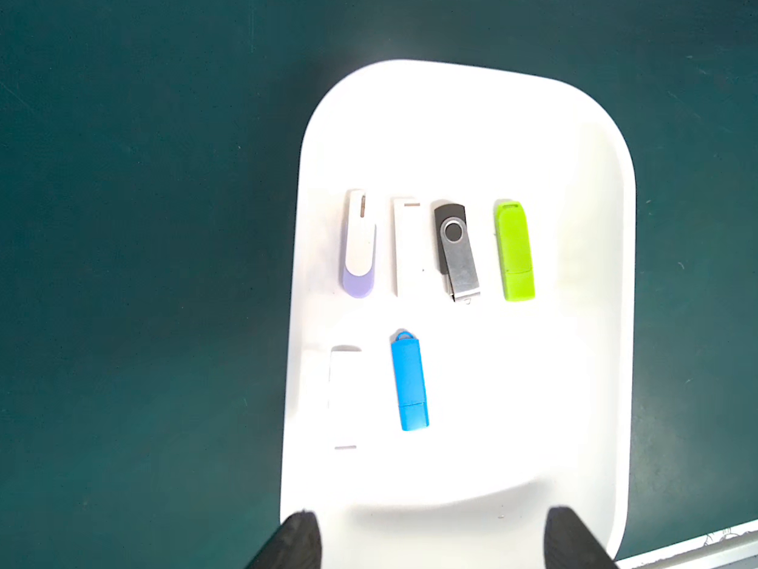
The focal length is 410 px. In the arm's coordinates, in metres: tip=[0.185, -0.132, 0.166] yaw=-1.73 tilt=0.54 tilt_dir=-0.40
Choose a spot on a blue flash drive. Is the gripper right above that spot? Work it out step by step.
Blue flash drive: pixel (407, 348)
Going straight down, the gripper lands at: (400, 375)
Gap right in the image ≈ 0.005 m
Gap up in the image ≈ 0.015 m
Image right, in the arm's axes = (cos(yaw), sin(yaw)) = (cos(-1.73), sin(-1.73)) = (-0.159, -0.987)
Image up, in the arm's axes = (-sin(yaw), cos(yaw)) = (0.987, -0.159)
Move = gap right * image right + gap up * image up = 0.005 * (-0.159, -0.987) + 0.015 * (0.987, -0.159) = (0.014, -0.007) m
Goal = tip + move = (0.185, -0.132) + (0.014, -0.007) = (0.199, -0.139) m
Distance to move = sqrt(0.014^2 + (-0.007)^2) = 0.016 m
Lined up (within 0.02 m)? 0.016 < 0.02, so yes
